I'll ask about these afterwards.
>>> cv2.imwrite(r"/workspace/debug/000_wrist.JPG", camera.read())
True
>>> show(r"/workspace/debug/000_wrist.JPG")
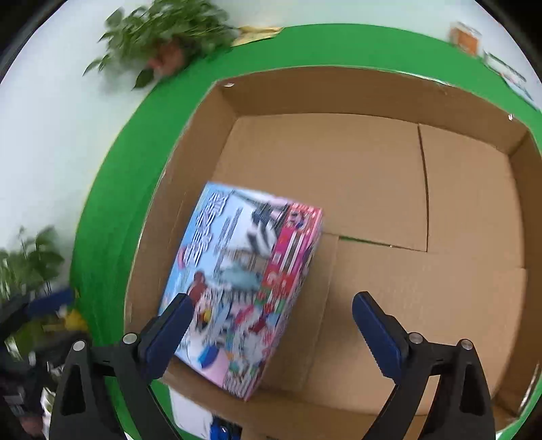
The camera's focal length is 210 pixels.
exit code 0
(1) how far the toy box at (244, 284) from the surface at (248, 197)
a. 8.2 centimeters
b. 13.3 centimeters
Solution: a. 8.2 centimeters
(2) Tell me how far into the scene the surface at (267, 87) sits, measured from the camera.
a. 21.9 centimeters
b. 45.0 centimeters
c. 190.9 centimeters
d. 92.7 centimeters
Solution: a. 21.9 centimeters
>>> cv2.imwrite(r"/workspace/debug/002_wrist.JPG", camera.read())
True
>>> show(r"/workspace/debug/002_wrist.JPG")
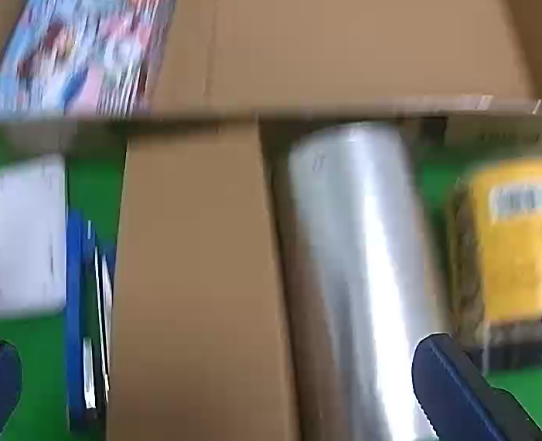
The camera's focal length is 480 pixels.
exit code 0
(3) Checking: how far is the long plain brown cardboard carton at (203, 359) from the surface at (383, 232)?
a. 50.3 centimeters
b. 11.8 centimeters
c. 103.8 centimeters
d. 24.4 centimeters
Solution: b. 11.8 centimeters
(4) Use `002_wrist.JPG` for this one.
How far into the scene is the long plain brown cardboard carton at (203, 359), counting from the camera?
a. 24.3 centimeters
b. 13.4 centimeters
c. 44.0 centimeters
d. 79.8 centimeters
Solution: a. 24.3 centimeters
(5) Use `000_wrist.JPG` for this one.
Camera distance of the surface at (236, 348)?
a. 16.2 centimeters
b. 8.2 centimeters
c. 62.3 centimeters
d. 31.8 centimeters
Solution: a. 16.2 centimeters
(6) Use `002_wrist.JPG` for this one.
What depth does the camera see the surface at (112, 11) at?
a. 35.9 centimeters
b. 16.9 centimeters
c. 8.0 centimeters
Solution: a. 35.9 centimeters
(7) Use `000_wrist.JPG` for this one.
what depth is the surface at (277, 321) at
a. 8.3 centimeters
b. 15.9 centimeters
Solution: b. 15.9 centimeters
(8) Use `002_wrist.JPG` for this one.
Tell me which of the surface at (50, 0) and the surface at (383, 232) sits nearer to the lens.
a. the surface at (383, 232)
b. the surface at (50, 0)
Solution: a. the surface at (383, 232)
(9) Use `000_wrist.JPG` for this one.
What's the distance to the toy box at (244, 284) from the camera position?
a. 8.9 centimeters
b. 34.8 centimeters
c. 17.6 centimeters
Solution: c. 17.6 centimeters
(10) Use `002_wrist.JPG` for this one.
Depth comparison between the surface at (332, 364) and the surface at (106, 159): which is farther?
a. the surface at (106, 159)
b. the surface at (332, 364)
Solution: a. the surface at (106, 159)
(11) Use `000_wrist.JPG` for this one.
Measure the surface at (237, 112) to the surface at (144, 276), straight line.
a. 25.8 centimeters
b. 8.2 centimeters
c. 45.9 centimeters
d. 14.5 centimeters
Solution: a. 25.8 centimeters
